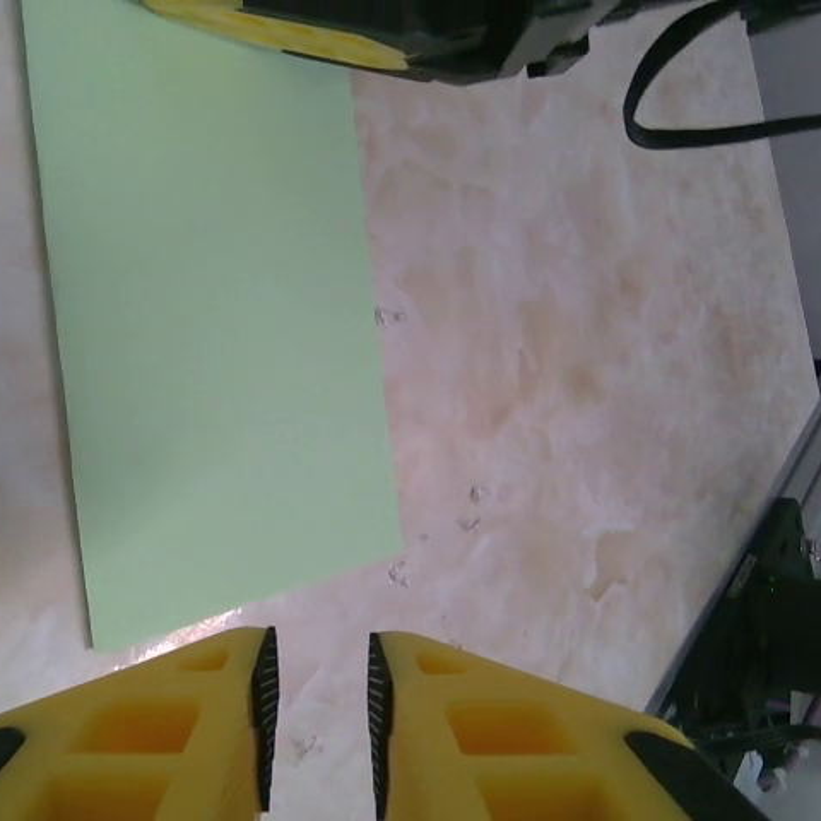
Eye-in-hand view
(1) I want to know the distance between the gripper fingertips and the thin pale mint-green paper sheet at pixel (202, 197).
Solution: about 12.1 centimeters
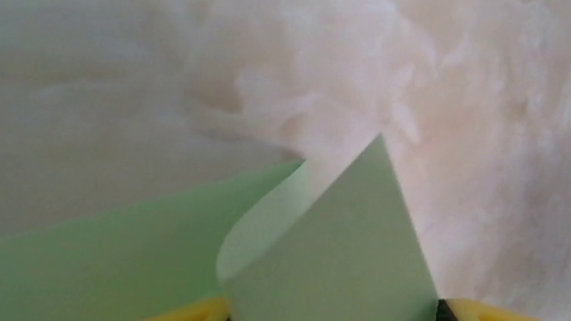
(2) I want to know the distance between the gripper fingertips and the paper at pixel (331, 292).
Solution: about 1.4 centimeters
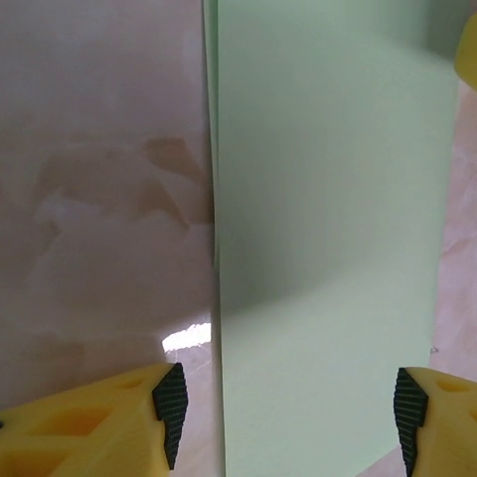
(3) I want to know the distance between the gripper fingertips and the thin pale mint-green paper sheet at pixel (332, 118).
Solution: about 7.2 centimeters
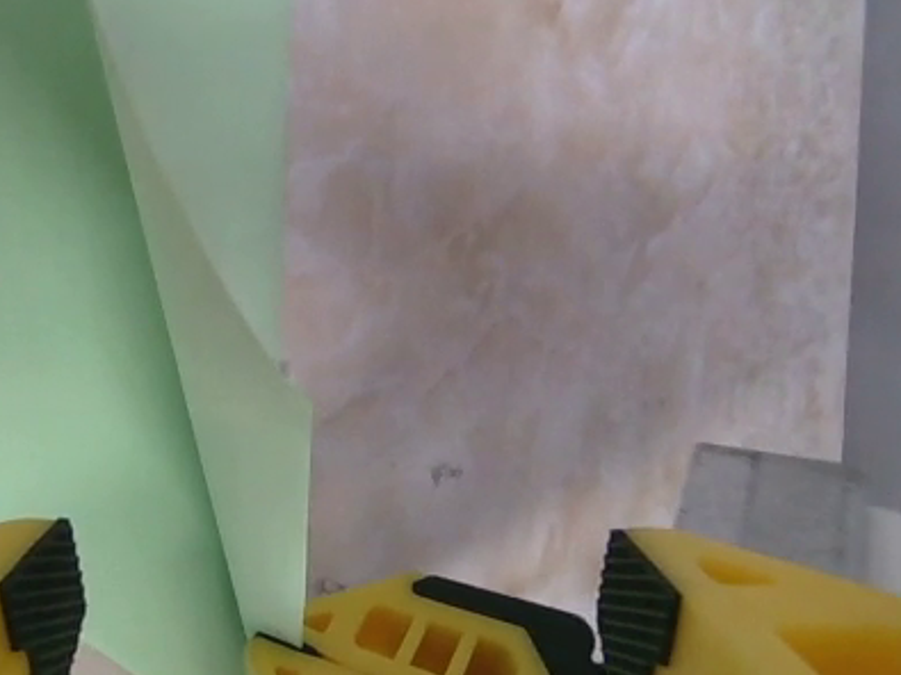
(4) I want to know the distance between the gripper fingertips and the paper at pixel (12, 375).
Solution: about 9.7 centimeters
